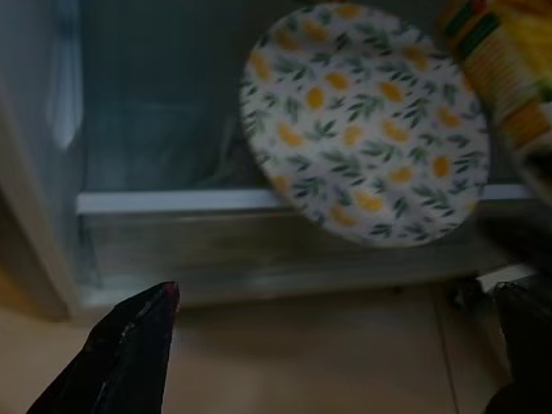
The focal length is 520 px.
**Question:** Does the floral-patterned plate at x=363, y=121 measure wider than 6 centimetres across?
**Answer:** yes

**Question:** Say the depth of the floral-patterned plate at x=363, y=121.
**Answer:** 0.287 metres

